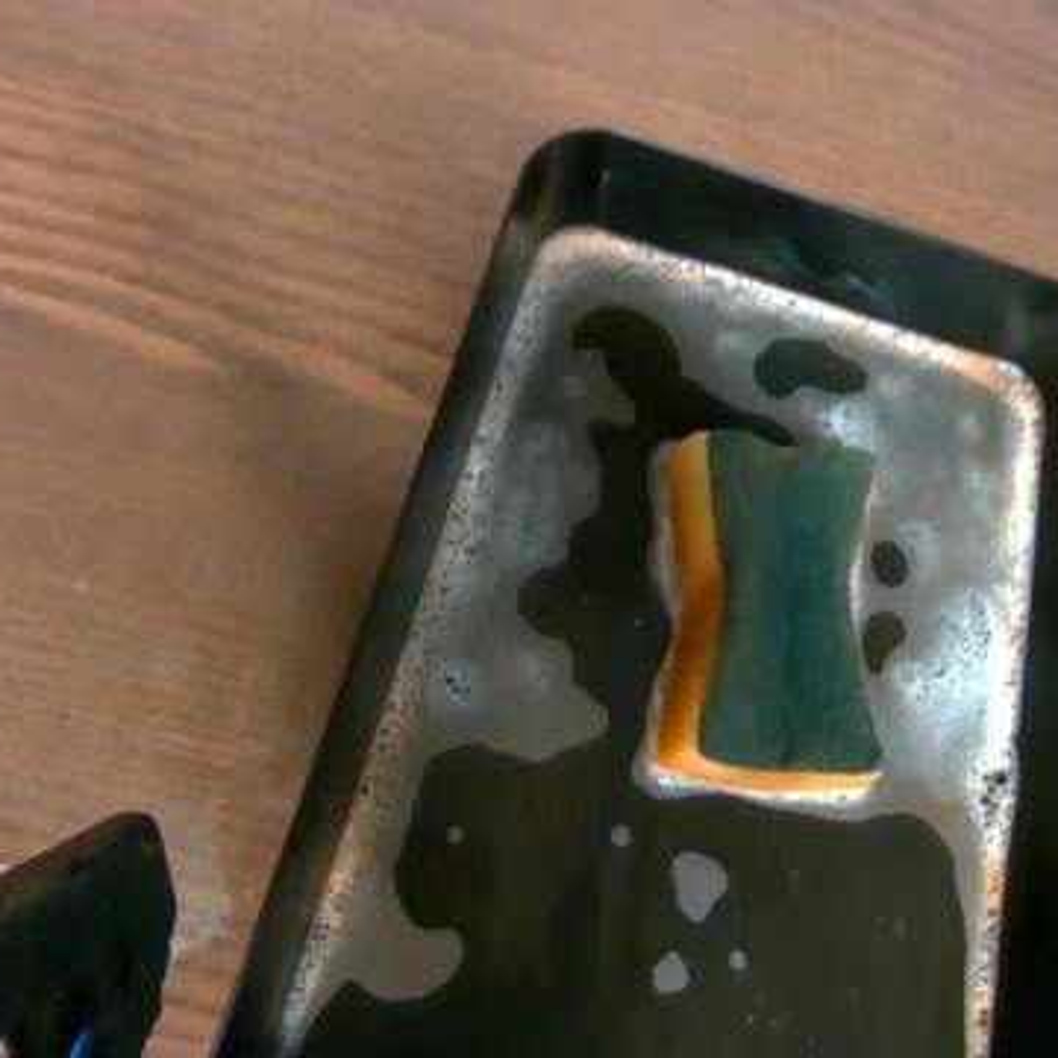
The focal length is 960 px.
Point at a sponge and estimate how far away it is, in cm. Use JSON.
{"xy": [765, 718], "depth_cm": 23.3}
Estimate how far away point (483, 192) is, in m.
0.304
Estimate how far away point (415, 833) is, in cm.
23.4
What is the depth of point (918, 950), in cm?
24.6
